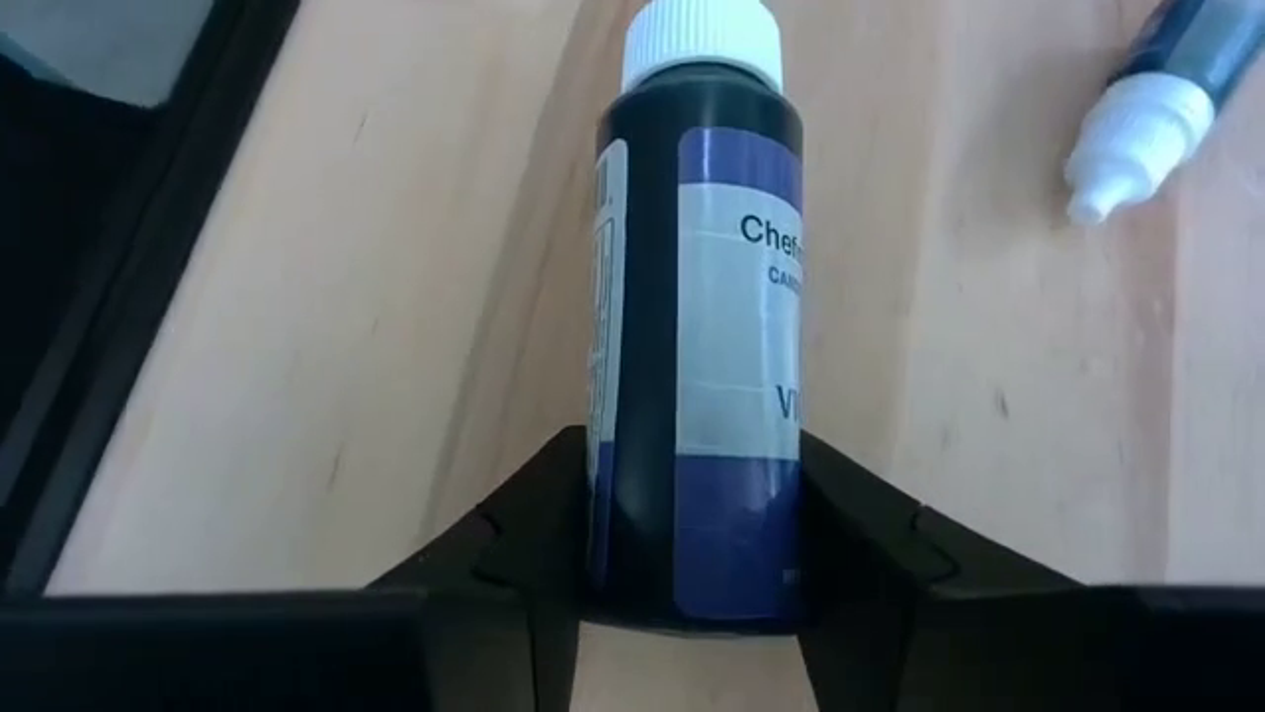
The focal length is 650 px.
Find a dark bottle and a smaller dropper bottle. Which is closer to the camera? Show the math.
Dark bottle: at (696, 339), depth ≈ 7.6 cm
Smaller dropper bottle: at (1145, 119), depth ≈ 10.4 cm
Comparison: 7.6 < 10.4
Answer: dark bottle
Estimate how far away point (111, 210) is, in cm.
12.7
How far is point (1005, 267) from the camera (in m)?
0.113
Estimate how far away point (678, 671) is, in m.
0.101
